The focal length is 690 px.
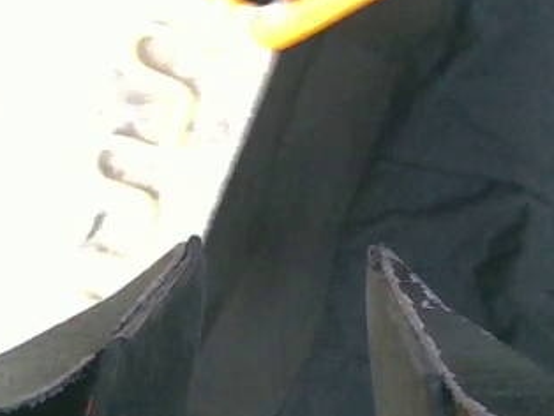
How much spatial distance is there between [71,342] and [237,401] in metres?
0.20

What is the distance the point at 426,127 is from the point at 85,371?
0.23 m

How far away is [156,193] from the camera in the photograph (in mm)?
289

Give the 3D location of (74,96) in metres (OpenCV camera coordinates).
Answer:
(-0.083, -0.047, 0.289)

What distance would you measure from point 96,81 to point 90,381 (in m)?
0.23

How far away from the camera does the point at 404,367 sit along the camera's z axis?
0.09 meters

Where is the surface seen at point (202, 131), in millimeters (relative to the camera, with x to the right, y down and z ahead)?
(-31, -32, 290)

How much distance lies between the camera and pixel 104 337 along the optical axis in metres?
0.10

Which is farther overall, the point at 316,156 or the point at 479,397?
the point at 316,156

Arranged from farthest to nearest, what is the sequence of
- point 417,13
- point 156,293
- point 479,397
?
point 417,13 > point 156,293 > point 479,397

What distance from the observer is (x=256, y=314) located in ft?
0.93

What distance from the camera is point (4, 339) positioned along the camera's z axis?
286 millimetres

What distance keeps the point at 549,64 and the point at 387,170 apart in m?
0.08

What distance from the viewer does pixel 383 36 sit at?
28.7 cm

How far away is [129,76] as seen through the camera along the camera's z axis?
289 millimetres

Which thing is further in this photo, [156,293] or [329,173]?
[329,173]

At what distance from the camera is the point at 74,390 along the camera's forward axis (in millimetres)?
76

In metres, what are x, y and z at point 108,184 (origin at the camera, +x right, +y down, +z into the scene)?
(-0.069, -0.010, 0.288)

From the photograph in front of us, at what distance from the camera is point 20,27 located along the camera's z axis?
0.29 m

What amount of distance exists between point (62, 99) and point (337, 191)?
0.394 feet

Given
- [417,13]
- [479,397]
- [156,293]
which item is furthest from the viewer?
[417,13]

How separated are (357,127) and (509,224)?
2.96 inches

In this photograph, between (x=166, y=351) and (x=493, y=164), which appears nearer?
(x=166, y=351)
